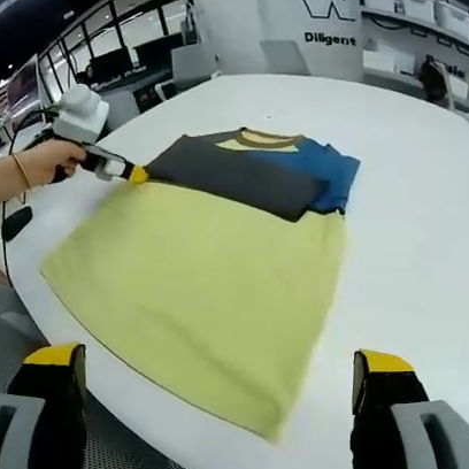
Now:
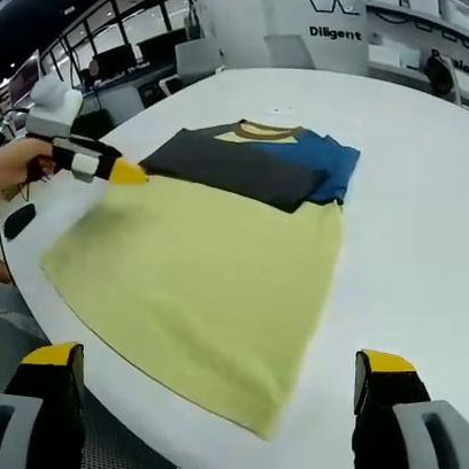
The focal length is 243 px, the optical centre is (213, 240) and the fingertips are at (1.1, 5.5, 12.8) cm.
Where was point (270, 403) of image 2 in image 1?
[276, 408]
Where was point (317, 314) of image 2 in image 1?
[320, 322]
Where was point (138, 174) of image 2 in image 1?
[139, 180]
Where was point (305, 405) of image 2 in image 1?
[310, 410]
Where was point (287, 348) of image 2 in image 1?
[291, 356]
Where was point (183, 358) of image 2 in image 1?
[185, 362]
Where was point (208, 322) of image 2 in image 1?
[210, 328]
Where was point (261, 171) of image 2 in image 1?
[264, 180]
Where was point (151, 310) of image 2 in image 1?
[151, 315]
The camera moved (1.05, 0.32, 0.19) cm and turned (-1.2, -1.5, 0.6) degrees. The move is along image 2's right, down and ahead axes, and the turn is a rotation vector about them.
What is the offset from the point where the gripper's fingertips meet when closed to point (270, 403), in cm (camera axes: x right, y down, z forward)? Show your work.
Match in image 1: (276, 408)
Lens distortion: too large to triangulate
Estimated depth ≈ 14.6 cm
Right of the camera ≈ 4.2 cm
Down from the camera ≈ 12.0 cm
Offset = (right, down, depth) − fingertips = (4.2, 12.0, 14.6) − (1.1, 5.5, 12.8) = (3.1, 6.5, 1.8) cm
Would closing now pinch that exact spot? no
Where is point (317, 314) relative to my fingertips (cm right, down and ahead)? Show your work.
Match in image 1: (320, 322)
Lens distortion: too large to triangulate
Estimated depth ≈ 18.4 cm
Right of the camera ≈ 8.7 cm
Down from the camera ≈ 6.2 cm
Offset = (right, down, depth) − fingertips = (8.7, 6.2, 18.4) − (1.1, 5.5, 12.8) = (7.6, 0.7, 5.6) cm
Would closing now pinch that exact spot? no
